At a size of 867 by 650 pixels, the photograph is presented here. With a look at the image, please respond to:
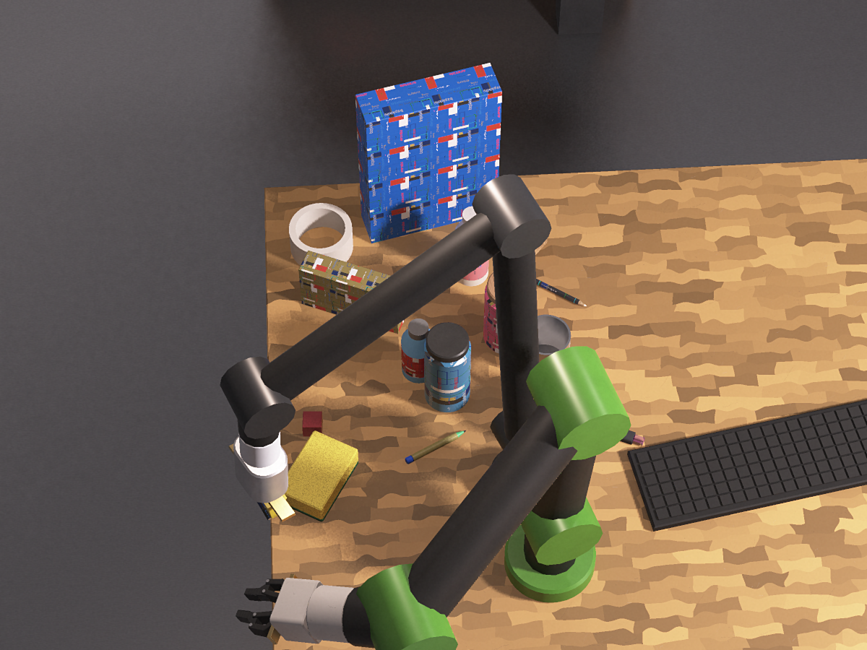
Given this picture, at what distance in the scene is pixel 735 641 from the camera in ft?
9.47

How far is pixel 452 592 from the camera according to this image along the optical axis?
257.1 centimetres

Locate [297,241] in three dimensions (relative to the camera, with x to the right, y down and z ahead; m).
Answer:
(-0.208, -0.127, 3.205)

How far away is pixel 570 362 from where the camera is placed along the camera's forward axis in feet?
8.48

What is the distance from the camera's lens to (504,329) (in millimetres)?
2639

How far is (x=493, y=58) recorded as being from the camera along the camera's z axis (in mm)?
4508

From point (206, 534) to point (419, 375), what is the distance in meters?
0.92

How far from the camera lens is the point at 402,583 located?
257.5cm

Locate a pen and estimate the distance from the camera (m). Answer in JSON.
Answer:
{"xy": [433, 447], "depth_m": 3.048}

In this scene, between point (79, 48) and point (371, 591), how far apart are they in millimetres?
2259

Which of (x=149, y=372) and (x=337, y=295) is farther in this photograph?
(x=149, y=372)

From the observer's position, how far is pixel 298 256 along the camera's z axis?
3.22m

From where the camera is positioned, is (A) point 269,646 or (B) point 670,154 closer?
(A) point 269,646

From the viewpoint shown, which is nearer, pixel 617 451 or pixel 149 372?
pixel 617 451

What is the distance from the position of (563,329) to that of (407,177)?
329 millimetres

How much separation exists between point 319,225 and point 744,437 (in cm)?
74.0

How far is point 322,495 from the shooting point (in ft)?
9.75

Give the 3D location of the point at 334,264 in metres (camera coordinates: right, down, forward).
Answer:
(-0.147, -0.090, 3.127)

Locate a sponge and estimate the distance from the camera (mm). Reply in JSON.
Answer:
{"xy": [319, 475], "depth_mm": 2991}
